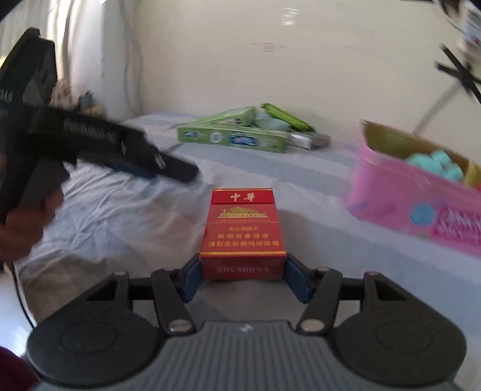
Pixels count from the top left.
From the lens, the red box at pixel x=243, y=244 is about 12 cm away.
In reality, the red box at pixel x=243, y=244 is 5 cm wide.
